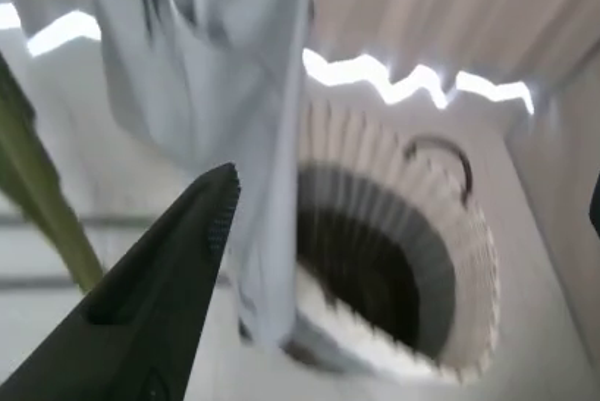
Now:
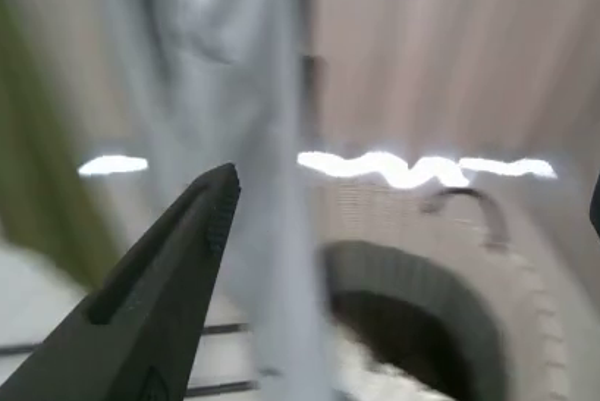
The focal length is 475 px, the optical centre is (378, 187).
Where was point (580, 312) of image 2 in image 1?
[532, 247]
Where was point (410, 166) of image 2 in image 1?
[399, 78]
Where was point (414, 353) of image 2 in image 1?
[372, 270]
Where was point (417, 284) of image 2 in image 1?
[385, 212]
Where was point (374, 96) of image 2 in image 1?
[374, 0]
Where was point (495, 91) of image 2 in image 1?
[500, 15]
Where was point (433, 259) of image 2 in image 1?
[404, 195]
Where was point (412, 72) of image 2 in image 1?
out of view
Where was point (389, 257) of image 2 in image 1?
[362, 185]
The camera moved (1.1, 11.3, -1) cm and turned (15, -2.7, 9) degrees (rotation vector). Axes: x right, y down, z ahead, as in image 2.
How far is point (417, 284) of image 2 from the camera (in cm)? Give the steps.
In image 1: (385, 212)
Lens distortion: small
Corrected for the turn = (385, 212) rotated by (-15, 2.7, -9) degrees = (423, 338)
Parallax in y = 338 - 284 = 54 px
Pixels from centre = 338 - 187 = 151 px
Depth = (focal length * move down - pixels from centre * move ahead) / parallax = (475 * 11.3 - 151 * (-1)) / 54 = (5367.5 - (-151)) / 54 = 5518.5 / 54 = 102.2 cm
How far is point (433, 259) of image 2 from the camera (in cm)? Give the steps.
In image 1: (404, 195)
Lens distortion: small
Corrected for the turn = (404, 195) rotated by (-15, 2.7, -9) degrees = (439, 316)
Parallax in y = 316 - 259 = 57 px
Pixels from centre = 316 - 187 = 129 px
Depth = (focal length * move down - pixels from centre * move ahead) / parallax = (475 * 11.3 - 129 * (-1)) / 57 = (5367.5 - (-129)) / 57 = 5496.5 / 57 = 96.4 cm
